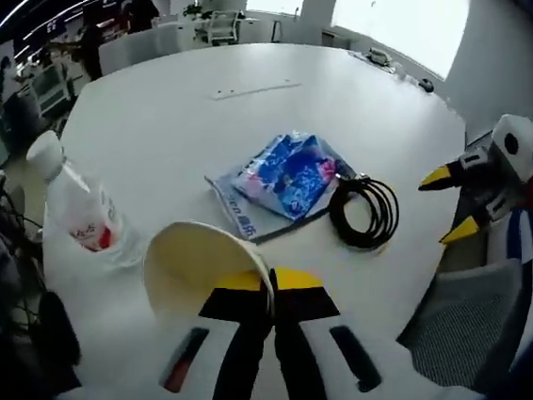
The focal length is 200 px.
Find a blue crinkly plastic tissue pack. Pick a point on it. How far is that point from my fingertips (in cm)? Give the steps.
Where the fingertips would meet: at (265, 257), depth ≈ 12.4 cm
Blue crinkly plastic tissue pack: at (287, 177), depth ≈ 26.9 cm
Forward = object depth - fingertip depth = 26.9 - 12.4 = 14.5 cm
Right of the fingertips ≈ 2.7 cm
Down from the fingertips ≈ -5.6 cm
Distance = √(forward² + right² + down²) = √(14.5² + 2.7² + (-5.6)²) = 15.8 cm
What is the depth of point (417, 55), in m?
1.51
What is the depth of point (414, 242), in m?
0.25
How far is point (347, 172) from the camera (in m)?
0.30
